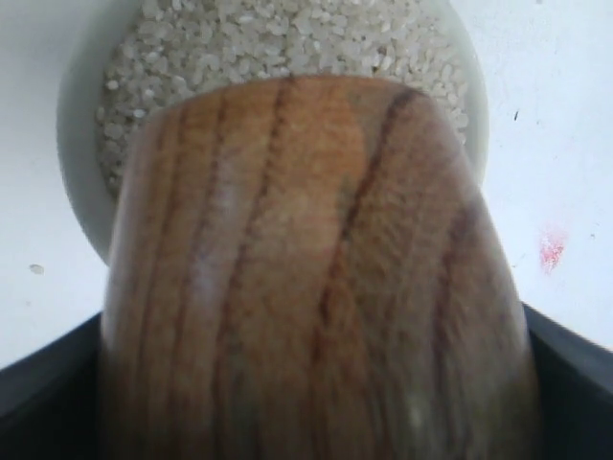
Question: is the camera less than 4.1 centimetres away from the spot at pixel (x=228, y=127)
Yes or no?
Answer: No.

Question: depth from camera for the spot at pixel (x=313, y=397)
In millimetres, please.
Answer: About 62 millimetres.

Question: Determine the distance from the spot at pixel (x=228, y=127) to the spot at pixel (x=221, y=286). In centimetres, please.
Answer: About 2.5 centimetres.

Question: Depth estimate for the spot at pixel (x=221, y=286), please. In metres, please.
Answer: About 0.067 metres.

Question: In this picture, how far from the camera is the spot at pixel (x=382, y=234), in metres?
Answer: About 0.071 metres.

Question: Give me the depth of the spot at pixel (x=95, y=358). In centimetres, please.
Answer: About 8.2 centimetres.

